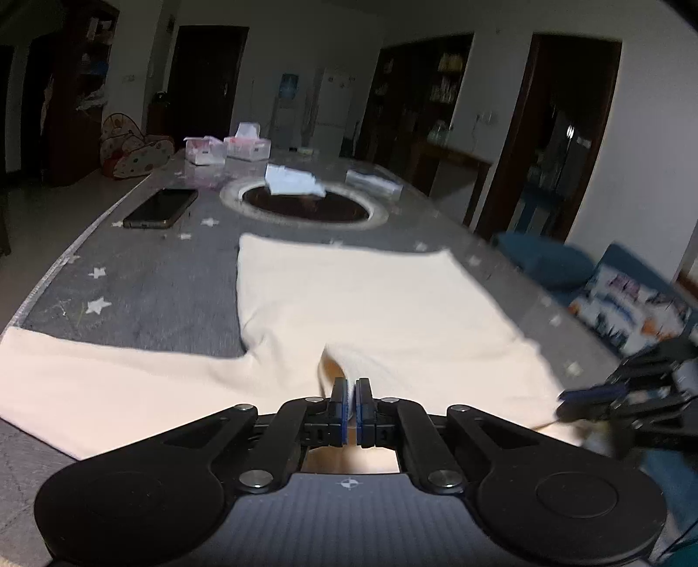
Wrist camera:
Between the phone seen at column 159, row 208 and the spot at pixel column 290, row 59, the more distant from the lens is the spot at pixel column 290, row 59.
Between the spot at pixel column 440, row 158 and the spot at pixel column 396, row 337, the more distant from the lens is the spot at pixel column 440, row 158.
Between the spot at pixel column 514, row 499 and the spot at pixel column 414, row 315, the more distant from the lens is the spot at pixel column 414, row 315.
